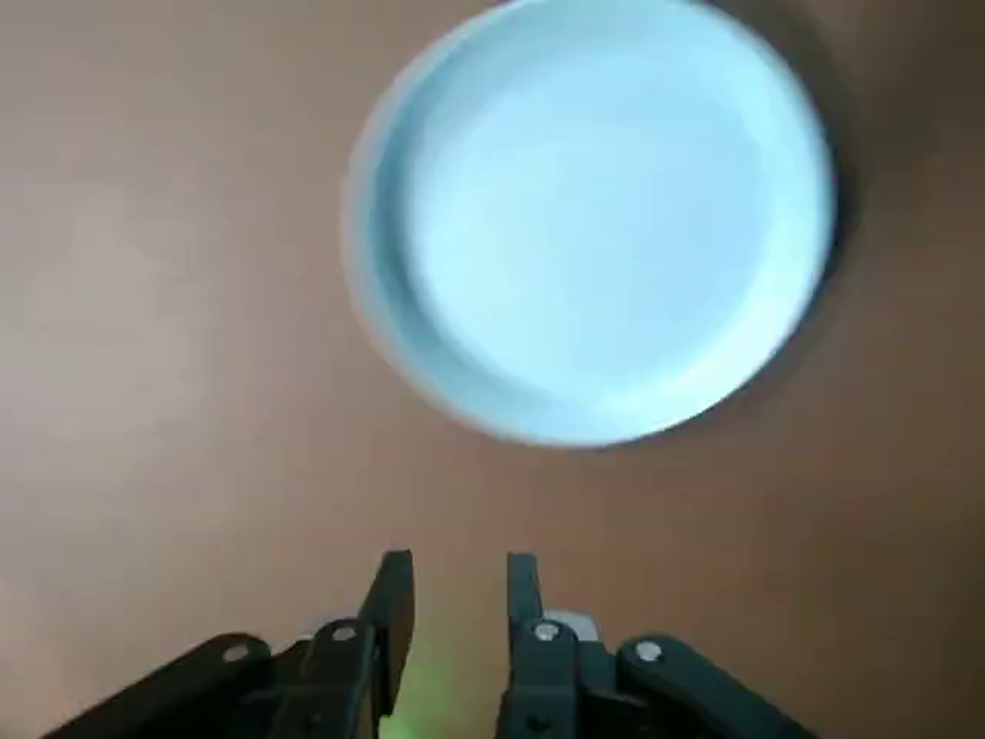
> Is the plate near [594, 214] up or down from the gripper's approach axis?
In the gripper's frame, pointing straight at the plate near [594, 214] requires the gripper to move up.
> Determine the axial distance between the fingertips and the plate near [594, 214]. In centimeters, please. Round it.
In the gripper's forward direction, the gap from the tips to the plate near [594, 214] measures 10cm.
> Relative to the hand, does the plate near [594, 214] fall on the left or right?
Compared with the jaws, the plate near [594, 214] is off to the right.
